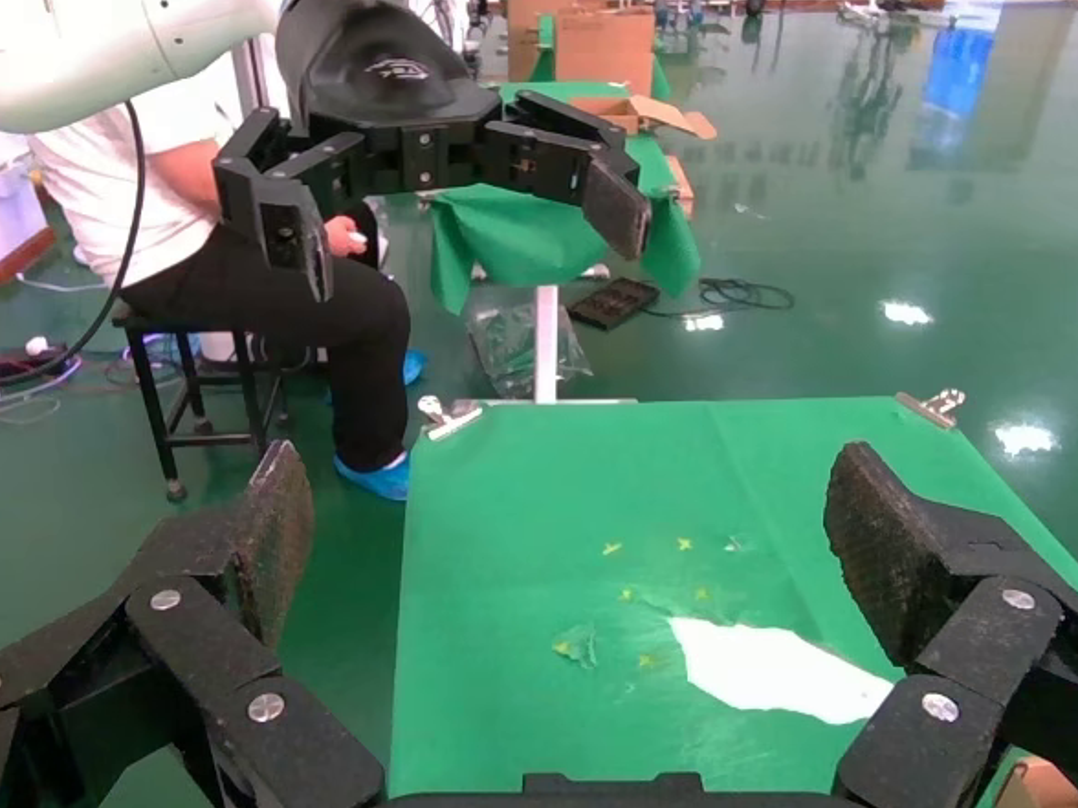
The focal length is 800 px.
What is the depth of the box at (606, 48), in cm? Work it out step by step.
Actual size ~ 30.2 cm
Opposite edges: (557, 47), (652, 50)
Apparent size = sqrt((652 - 557)**2 + (50 - 47)**2) = 95 px
Depth = focal length * actual size / apparent size = 800 * 30.2 / 95 = 254.3 cm
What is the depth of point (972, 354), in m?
2.31
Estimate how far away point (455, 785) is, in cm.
53.4
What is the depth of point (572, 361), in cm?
233.4
